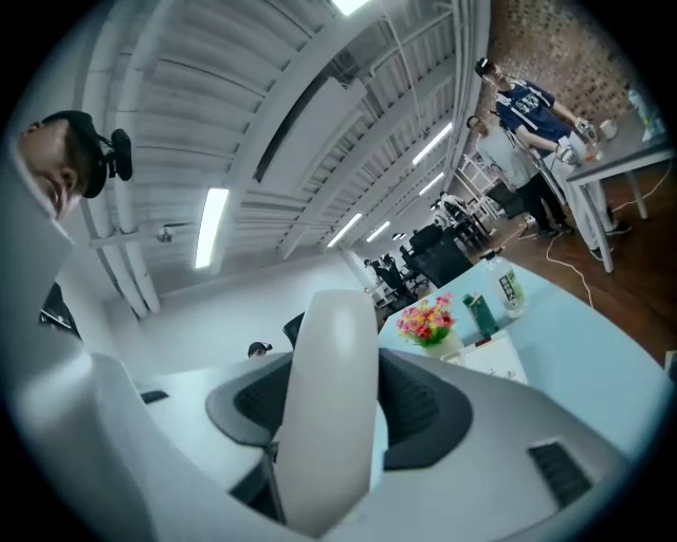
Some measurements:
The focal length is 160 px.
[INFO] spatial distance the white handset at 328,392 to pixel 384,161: 4.33 m
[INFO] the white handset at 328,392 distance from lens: 0.07 m
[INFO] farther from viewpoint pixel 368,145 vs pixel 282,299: pixel 282,299
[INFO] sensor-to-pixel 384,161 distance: 3.31 m
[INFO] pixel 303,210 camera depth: 3.23 m
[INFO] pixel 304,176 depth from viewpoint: 1.96 m
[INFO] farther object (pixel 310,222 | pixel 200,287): pixel 310,222
